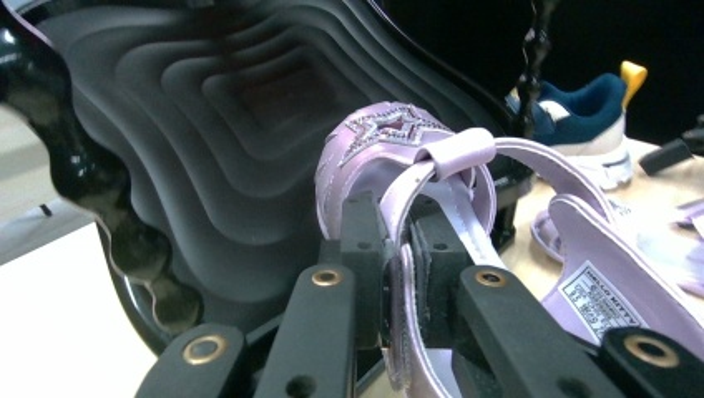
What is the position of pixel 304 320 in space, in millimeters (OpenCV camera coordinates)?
(-8, 21, 61)

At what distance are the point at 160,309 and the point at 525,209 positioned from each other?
0.340 m

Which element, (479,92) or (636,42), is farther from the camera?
(636,42)

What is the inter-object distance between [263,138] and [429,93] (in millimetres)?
139

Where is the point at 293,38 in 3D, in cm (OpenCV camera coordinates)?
(-4.8, -13.1, 29.2)

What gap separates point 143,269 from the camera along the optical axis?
0.108 meters

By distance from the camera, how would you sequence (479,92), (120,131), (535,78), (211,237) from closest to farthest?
(211,237), (120,131), (535,78), (479,92)

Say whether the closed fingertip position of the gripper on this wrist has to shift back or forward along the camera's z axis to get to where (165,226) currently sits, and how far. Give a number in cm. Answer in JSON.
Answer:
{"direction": "forward", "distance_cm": 7.3}

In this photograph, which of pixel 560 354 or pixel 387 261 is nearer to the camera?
pixel 560 354

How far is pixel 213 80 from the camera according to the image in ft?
0.811

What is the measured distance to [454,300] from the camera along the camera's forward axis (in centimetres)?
7.9

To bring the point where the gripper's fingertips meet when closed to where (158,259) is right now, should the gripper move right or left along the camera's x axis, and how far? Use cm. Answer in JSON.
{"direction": "left", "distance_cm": 6.9}

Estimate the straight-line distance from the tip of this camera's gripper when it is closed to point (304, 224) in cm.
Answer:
9.6

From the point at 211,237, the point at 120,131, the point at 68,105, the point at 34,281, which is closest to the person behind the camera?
the point at 68,105

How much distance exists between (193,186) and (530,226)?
278 millimetres

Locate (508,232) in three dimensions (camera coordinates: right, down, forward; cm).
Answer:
(14.0, 3.0, 32.1)

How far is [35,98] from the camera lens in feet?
0.258

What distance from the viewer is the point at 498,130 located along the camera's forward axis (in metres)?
0.274

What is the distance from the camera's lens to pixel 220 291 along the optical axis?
176 millimetres

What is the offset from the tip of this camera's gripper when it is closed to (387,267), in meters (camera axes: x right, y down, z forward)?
(-0.001, 0.009, -0.026)

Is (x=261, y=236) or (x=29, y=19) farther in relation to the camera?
(x=29, y=19)

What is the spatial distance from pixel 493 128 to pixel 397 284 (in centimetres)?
22.5

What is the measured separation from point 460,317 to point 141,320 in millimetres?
143

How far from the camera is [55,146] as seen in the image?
0.084 metres

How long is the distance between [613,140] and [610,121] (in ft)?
0.072

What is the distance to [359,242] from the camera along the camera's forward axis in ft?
0.277

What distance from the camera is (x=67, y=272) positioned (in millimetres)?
350
